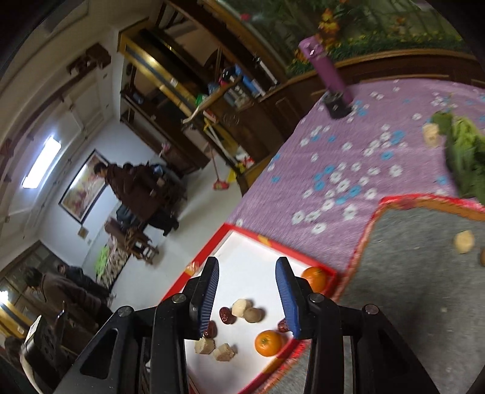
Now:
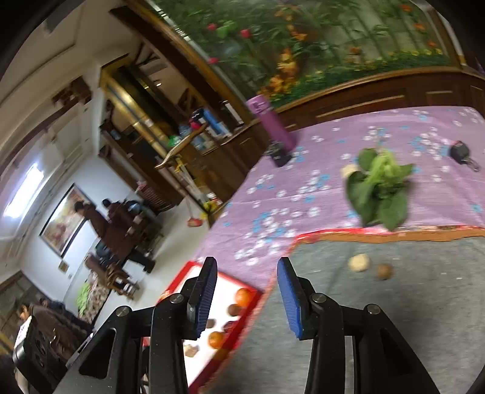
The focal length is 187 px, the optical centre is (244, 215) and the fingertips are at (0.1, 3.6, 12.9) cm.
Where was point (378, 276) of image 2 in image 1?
[479, 262]
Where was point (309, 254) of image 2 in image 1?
[404, 224]
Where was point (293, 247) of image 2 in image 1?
[378, 212]
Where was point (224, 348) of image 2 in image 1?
[280, 356]
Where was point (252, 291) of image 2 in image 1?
[328, 270]
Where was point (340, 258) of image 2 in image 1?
[443, 233]
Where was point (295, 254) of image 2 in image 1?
[385, 221]
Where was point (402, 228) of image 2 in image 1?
out of view
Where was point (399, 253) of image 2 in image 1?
out of view
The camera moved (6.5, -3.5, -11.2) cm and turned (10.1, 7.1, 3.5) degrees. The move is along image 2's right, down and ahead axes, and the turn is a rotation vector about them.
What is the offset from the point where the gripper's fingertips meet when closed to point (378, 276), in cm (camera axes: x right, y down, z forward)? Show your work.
Same point in image 1: (479, 262)
Lens distortion: too large to triangulate
Depth by eye: about 19.9 cm
Right of the camera: about 18.4 cm
Down from the camera: about 8.4 cm
Offset = (right, down, depth) - fingertips = (18.4, 8.4, 19.9) - (0.1, 3.6, 12.9) = (18.3, 4.8, 7.0) cm
Between the fingers? no
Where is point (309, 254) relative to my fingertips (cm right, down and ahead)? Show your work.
Same point in image 1: (404, 224)
Lens distortion: too large to triangulate
Depth by eye: about 29.5 cm
Right of the camera: about 10.9 cm
Down from the camera: about 6.4 cm
Offset = (right, down, depth) - fingertips = (10.9, 6.4, 29.5) - (0.1, 3.6, 12.9) = (10.8, 2.8, 16.6) cm
Between the fingers? no
